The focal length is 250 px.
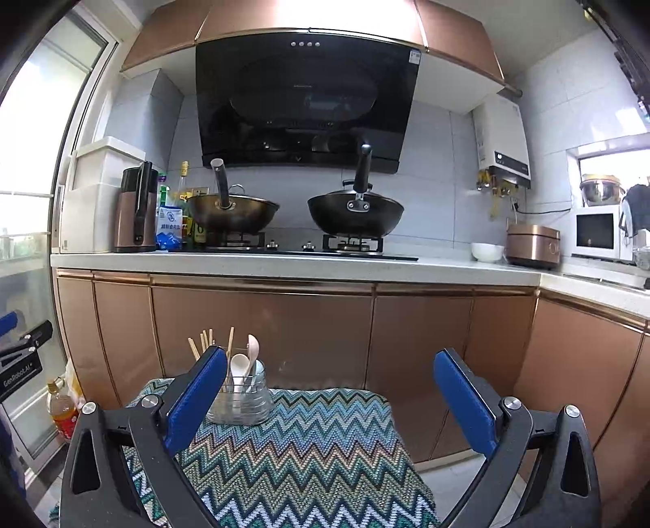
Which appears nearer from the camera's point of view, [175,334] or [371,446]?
[371,446]

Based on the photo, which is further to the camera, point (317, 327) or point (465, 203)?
point (465, 203)

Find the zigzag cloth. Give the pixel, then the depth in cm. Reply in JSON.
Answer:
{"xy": [309, 443], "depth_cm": 40.4}

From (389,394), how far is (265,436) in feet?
1.188

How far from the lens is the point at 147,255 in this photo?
1.651 ft

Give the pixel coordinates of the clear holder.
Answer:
[240, 400]

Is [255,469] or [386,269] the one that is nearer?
[255,469]

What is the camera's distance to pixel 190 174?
101.1cm

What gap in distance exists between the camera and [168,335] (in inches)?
21.41

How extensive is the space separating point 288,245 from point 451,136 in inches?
41.07

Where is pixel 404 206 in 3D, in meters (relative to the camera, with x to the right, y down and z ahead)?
(0.352, -0.333, 1.128)

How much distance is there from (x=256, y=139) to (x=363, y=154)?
2.158 feet

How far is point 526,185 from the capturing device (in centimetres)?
102.5

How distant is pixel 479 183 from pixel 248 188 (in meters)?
1.191

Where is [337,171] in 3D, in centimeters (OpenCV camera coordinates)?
(3.1, -48.3, 107.7)

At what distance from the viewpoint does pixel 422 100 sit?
1.031 m

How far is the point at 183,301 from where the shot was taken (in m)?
0.534

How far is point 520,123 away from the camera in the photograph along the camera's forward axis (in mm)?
946

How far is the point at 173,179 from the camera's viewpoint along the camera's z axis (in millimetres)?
1004
